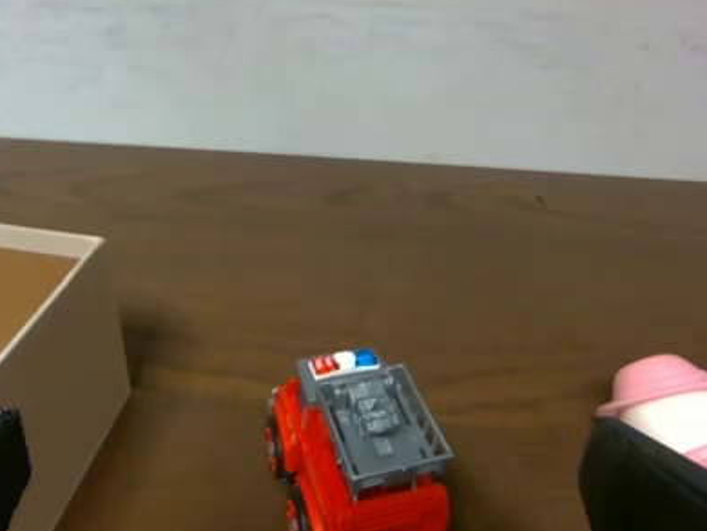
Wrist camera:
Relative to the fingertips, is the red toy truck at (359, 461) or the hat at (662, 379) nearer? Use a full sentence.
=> From the fingertips, the nearer of the red toy truck at (359, 461) and the hat at (662, 379) is the red toy truck.
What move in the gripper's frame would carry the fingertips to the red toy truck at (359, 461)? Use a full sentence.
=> Measured from the fingertips in gripper coordinates, the red toy truck at (359, 461) lies 0.9 inches to the right, 3.6 inches down and 3.7 inches forward.
